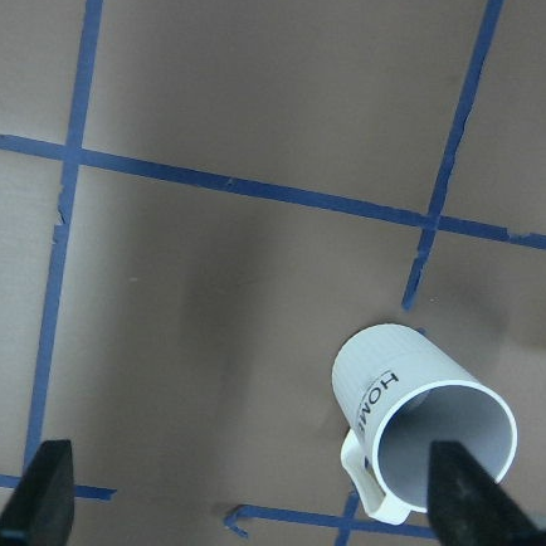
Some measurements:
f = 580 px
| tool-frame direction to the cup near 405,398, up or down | down |
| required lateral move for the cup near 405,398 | right |
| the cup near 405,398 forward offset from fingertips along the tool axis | 15.5 centimetres |
